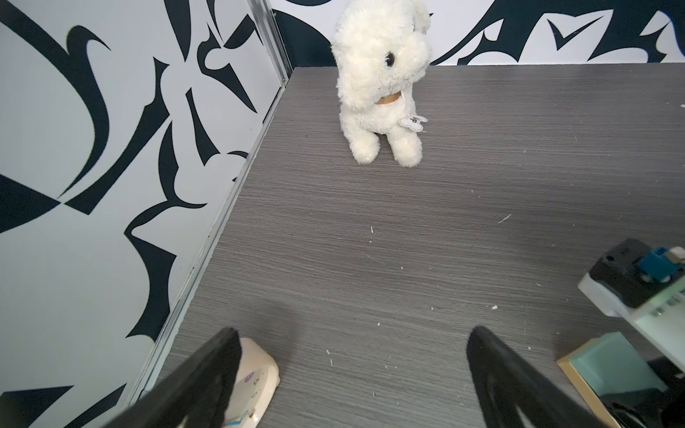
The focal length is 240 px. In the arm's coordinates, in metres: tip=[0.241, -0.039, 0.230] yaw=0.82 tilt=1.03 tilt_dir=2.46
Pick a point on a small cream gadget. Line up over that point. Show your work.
Small cream gadget: at (255, 385)
Where the gripper would land: (372, 357)
Gap right in the image ~ -0.118 m
Gap up in the image ~ -0.024 m
Image right, in the arm's axes = (cos(yaw), sin(yaw)) = (cos(0.82), sin(0.82)) = (0.682, 0.731)
Image up, in the arm's axes = (-sin(yaw), cos(yaw)) = (-0.731, 0.682)
Move = gap right * image right + gap up * image up = -0.118 * (0.682, 0.731) + (-0.024) * (-0.731, 0.682) = (-0.063, -0.103) m
Goal = tip + move = (0.241, -0.039) + (-0.063, -0.103) = (0.178, -0.142) m
Distance to move = sqrt((-0.063)**2 + (-0.103)**2) = 0.121 m
Lined up already (within 0.02 m)? 0.121 >= 0.02, so no
